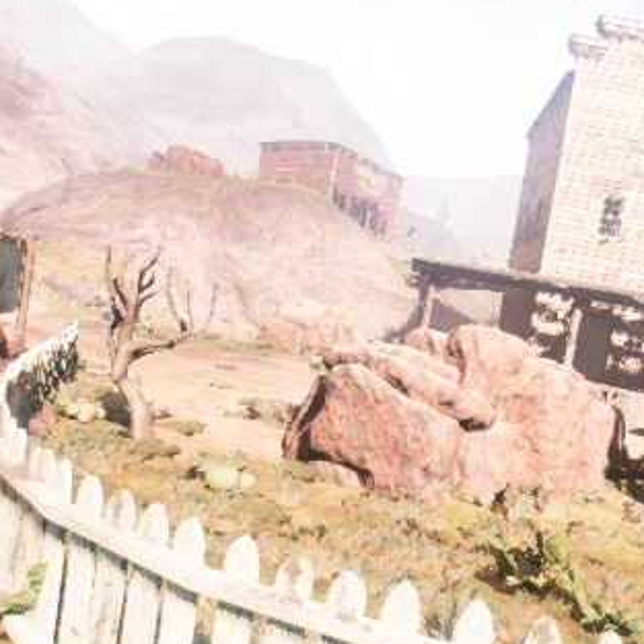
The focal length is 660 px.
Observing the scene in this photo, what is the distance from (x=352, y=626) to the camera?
2.38 m

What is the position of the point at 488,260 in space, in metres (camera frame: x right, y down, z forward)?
(19.49, -6.94, 74.58)

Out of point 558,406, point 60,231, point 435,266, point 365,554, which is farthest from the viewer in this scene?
point 60,231

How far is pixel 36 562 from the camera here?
3632mm

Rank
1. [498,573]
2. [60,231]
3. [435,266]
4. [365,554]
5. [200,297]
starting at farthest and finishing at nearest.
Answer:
[60,231], [200,297], [435,266], [365,554], [498,573]

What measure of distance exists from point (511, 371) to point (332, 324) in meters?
16.8

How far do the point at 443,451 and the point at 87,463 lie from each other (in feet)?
12.2

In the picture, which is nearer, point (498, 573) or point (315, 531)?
point (498, 573)

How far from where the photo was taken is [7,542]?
13.2ft

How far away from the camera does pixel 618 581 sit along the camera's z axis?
16.9ft

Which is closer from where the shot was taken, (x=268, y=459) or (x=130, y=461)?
(x=130, y=461)

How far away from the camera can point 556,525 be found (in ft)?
22.8

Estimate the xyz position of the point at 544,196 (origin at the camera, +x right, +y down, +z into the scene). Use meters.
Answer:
(8.13, -4.50, 23.29)

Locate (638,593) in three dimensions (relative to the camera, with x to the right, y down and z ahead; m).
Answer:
(2.72, 2.34, 5.15)

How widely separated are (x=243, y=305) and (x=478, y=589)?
27486mm

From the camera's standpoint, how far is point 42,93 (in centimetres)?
6938

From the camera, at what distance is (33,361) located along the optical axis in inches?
305

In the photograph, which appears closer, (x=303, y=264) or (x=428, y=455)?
(x=428, y=455)

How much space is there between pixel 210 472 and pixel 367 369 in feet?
6.89

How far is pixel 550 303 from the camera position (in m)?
21.8

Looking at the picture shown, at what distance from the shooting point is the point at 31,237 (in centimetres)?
1293

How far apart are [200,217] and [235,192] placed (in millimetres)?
3024

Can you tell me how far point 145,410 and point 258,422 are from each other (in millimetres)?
2487
